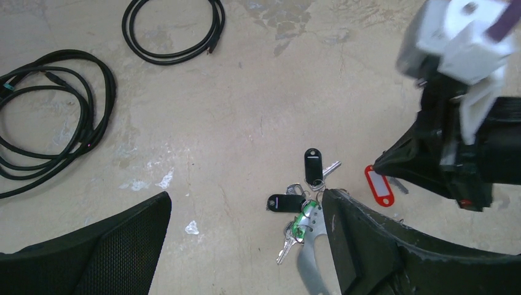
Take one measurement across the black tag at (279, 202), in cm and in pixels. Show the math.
Real size ≈ 4.3 cm
Edges: (267, 202), (302, 203)
Size in pixels = √((302 - 267)² + (203 - 202)²) = 35 px
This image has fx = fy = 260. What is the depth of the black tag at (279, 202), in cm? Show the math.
Distance from the camera = focal length × real size / size in pixels = 260 × 4.3 / 35 = 31.9 cm
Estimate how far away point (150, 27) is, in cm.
40.4
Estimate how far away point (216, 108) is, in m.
0.37
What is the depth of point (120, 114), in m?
0.37
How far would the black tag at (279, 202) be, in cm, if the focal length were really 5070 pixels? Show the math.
Distance from the camera = focal length × real size / size in pixels = 5070 × 4.3 / 35 = 622.9 cm
